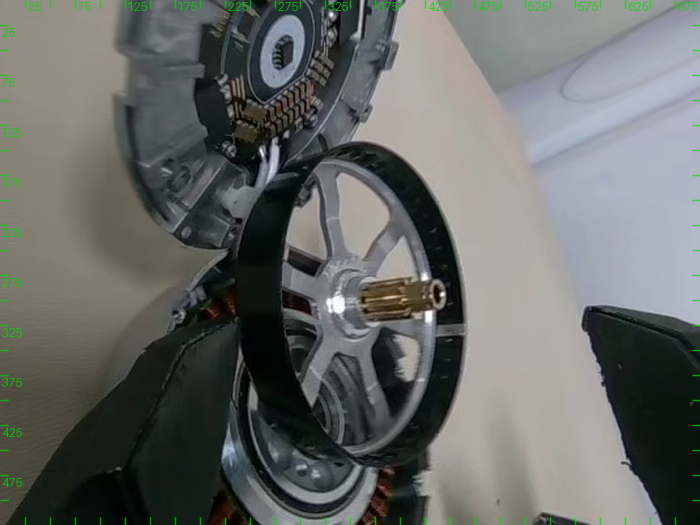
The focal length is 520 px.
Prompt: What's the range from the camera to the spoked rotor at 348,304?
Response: 12.9 centimetres

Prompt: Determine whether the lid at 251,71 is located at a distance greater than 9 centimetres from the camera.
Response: yes

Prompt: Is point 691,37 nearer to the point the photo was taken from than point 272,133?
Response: no

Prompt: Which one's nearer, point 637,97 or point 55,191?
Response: point 55,191

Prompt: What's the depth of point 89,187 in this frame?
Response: 13.4 centimetres

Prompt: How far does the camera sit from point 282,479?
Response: 11.7 centimetres

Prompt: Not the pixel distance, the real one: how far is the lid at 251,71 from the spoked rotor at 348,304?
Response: 5.9 centimetres

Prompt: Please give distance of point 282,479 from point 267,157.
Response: 7.6 centimetres

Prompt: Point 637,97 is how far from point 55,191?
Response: 102.3 centimetres

